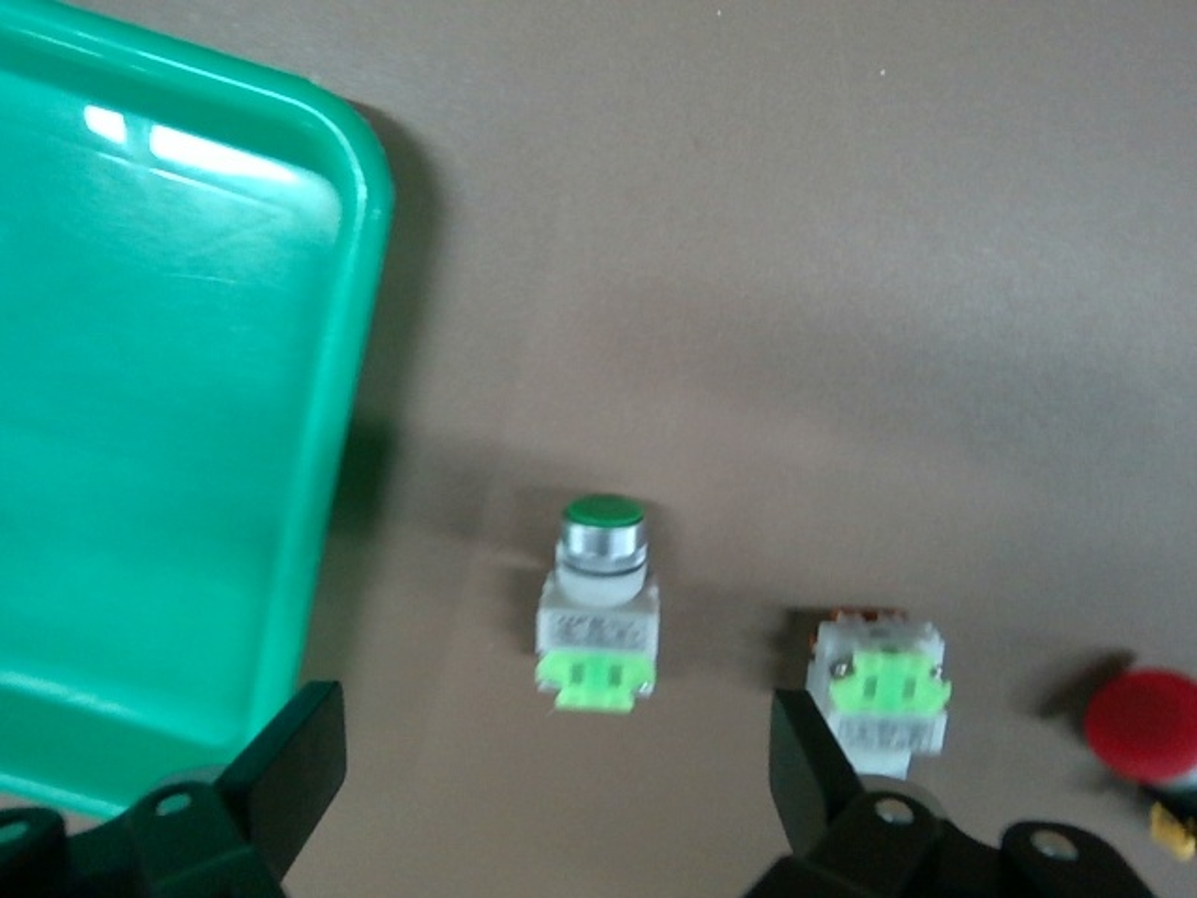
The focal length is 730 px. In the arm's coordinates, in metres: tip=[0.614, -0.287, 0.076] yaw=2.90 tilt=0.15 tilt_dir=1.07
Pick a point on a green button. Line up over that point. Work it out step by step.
Green button: pixel (605, 601)
Going straight down, the gripper lands at: (577, 617)
Offset right in the image ≈ 0.008 m
Offset up in the image ≈ 0.004 m
Image right, in the arm's axes = (cos(yaw), sin(yaw)) = (cos(2.90), sin(2.90)) = (-0.971, 0.239)
Image up, in the arm's axes = (-sin(yaw), cos(yaw)) = (-0.239, -0.971)
Move = offset right × image right + offset up × image up = 0.008 × (-0.971, 0.239) + 0.004 × (-0.239, -0.971) = (-0.009, -0.002) m
Target = tip + move = (0.614, -0.287) + (-0.009, -0.002) = (0.605, -0.289) m
Length of the move = √((-0.009)² + (-0.002)²) = 0.009 m
Lined up before moving (within 0.02 m)? 0.009 < 0.02, so yes
